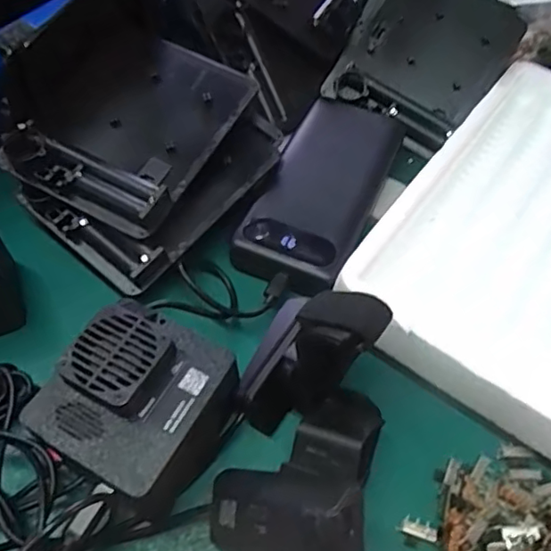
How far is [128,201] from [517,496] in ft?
0.827

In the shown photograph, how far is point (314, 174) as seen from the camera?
37.6cm

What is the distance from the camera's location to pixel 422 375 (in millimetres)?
303

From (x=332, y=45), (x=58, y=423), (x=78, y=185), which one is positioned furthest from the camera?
(x=332, y=45)

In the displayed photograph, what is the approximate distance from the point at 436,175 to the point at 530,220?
70mm

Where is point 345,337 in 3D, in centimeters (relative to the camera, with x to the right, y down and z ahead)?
(3.1, 2.6, 24.6)

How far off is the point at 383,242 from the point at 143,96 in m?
0.180

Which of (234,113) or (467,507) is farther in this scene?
(234,113)

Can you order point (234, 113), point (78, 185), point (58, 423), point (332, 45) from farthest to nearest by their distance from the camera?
point (332, 45), point (234, 113), point (78, 185), point (58, 423)

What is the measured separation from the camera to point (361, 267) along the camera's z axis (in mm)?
304

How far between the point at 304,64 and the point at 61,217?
215 mm

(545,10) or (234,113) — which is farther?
(545,10)

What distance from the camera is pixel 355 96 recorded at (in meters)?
0.419

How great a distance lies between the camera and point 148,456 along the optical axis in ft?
0.806

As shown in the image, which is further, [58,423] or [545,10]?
[545,10]

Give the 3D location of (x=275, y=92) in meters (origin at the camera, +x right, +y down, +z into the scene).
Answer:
(0.000, -0.138, 0.414)

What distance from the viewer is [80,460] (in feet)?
0.808

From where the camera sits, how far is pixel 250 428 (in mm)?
298

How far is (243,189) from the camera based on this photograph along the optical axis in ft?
1.162

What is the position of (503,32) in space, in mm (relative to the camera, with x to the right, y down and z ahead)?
(179, -191, 424)

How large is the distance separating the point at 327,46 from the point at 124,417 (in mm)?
313

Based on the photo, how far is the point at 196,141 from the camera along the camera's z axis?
0.345 meters

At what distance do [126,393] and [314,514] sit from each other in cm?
9.3
